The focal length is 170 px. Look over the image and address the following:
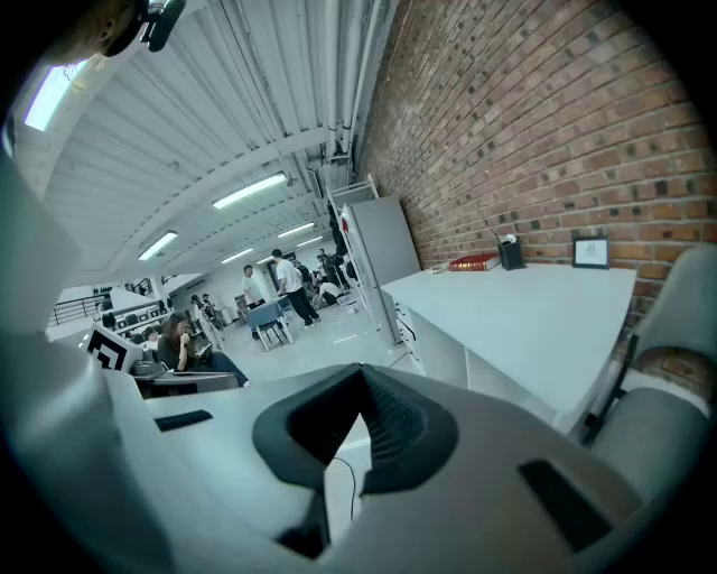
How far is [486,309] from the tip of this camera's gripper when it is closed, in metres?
0.489

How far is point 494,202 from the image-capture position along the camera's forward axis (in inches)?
26.12

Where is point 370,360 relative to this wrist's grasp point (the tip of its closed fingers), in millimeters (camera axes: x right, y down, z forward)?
(123, 715, 1515)

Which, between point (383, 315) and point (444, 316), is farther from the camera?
point (383, 315)

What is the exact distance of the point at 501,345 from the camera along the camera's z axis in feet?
0.889

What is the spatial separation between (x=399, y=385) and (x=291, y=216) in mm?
4704

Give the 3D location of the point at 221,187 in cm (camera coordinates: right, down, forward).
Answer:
(-228.2, -161.3, 209.1)

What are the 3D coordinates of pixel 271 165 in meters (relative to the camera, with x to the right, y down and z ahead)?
(-1.379, -1.893, 2.153)

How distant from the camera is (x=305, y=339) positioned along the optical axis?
109.99 inches

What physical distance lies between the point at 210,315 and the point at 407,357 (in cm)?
507.0

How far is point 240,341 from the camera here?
390.6 centimetres

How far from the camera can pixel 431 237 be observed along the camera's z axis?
137.2cm

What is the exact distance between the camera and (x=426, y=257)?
1.605 m

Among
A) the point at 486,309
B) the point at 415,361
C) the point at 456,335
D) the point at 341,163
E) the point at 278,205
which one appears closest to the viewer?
the point at 456,335

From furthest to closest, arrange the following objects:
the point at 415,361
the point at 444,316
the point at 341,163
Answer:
the point at 341,163 → the point at 415,361 → the point at 444,316

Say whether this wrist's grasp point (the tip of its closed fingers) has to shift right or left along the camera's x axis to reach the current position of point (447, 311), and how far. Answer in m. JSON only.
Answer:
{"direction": "right", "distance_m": 0.300}

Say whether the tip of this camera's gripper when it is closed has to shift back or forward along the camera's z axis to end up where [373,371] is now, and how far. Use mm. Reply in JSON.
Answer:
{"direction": "back", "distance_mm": 24}

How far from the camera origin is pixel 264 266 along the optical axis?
417.5 centimetres

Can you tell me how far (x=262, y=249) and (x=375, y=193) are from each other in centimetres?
351.0

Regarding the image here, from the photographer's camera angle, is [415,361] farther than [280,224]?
No

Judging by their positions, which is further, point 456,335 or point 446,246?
point 446,246

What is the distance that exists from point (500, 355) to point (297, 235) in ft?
15.330

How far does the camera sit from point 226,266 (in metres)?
3.969

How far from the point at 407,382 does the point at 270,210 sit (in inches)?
182.26

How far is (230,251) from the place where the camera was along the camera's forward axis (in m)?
3.942

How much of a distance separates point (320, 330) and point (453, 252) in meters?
2.530

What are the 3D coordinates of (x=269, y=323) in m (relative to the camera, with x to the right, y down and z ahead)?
(-1.580, 0.681, 2.730)
